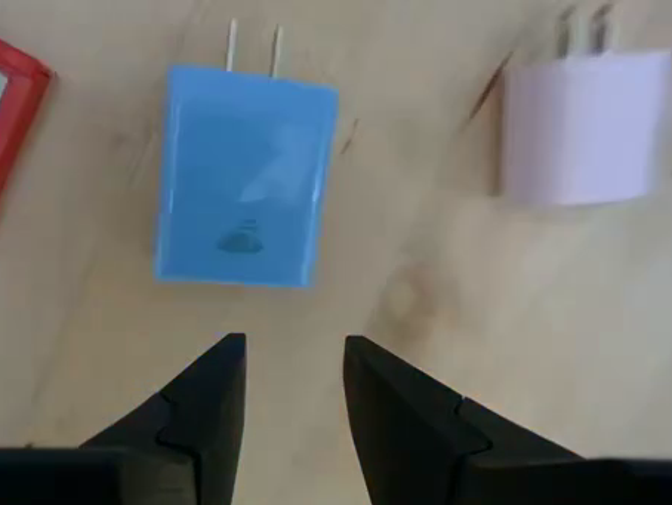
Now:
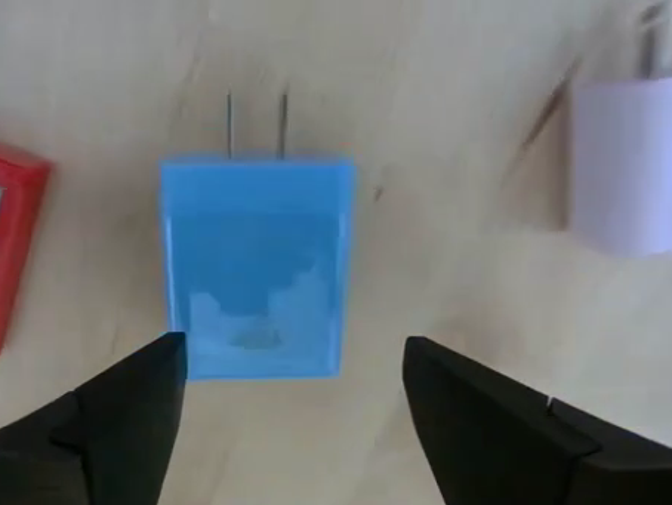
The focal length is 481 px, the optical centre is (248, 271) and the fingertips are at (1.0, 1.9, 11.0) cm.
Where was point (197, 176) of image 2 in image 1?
[204, 82]
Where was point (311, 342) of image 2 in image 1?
[287, 253]
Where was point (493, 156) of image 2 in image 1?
[443, 124]
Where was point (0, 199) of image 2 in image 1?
[5, 88]
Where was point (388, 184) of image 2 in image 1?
[356, 138]
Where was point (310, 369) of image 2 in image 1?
[283, 279]
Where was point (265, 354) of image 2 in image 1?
[244, 259]
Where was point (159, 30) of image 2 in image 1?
out of view
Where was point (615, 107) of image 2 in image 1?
[542, 86]
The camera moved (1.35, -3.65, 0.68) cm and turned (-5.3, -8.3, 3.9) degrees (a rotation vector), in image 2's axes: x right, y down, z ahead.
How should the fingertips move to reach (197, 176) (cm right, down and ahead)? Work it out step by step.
Match in image 1: (204, 82)
Lens distortion: small
Without the rotation = (204, 82) rotated by (5.3, 8.3, -3.9) degrees = (259, 31)
Parallax in y = 31 - 176 = -145 px
Pixels from centre = 31 - 271 = -240 px
Depth = (focal length × move down - pixels from centre × move ahead) / parallax = (481 × (-3.65) - (-240) × 0.68) / (-145) = (-1755.65 - (-163.2)) / (-145) = -1592.45 / (-145) = 11.0 cm
Right of the camera = (x - centre x) × depth / focal length = (197 - 248) × 11.0 / 481 = -1.2 cm
Down from the camera = (y - centre y) × depth / focal length = (176 - 271) × 11.0 / 481 = -2.2 cm
Offset = (right, down, depth) - fingertips = (-1.2, -2.2, 11.0) - (1.0, 1.9, 11.0) = (-2.2, -4.1, 0.0) cm
Would the fingertips close on that exact spot? no
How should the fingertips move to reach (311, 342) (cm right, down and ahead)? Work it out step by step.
Match in image 1: (287, 253)
Lens distortion: small
Without the rotation = (287, 253) rotated by (5.3, 8.3, -3.9) degrees = (356, 202)
Parallax in y = 202 - 342 = -140 px
Pixels from centre = 202 - 271 = -69 px
Depth = (focal length × move down - pixels from centre × move ahead) / parallax = (481 × (-3.65) - (-69) × 0.68) / (-140) = (-1755.65 - (-46.92)) / (-140) = -1708.73 / (-140) = 12.2 cm
Right of the camera = (x - centre x) × depth / focal length = (311 - 248) × 12.2 / 481 = 1.6 cm
Down from the camera = (y - centre y) × depth / focal length = (342 - 271) × 12.2 / 481 = 1.8 cm
Offset = (right, down, depth) - fingertips = (1.6, 1.8, 12.2) - (1.0, 1.9, 11.0) = (0.6, -0.1, 1.2) cm
Would the fingertips close on that exact spot? maybe
